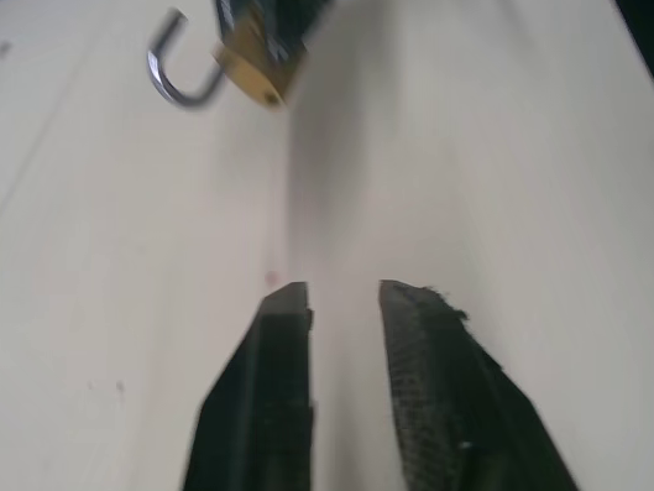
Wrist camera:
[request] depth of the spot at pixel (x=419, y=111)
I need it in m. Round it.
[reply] 0.22 m, roughly.
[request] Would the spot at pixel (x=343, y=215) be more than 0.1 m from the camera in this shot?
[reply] Yes.
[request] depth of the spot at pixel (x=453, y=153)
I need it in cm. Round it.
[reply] Close to 21 cm.
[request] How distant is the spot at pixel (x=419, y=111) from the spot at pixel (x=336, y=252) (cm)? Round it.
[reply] Roughly 8 cm.
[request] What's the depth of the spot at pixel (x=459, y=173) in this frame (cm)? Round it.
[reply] 20 cm from the camera.
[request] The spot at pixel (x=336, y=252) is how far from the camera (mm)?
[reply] Around 196 mm.
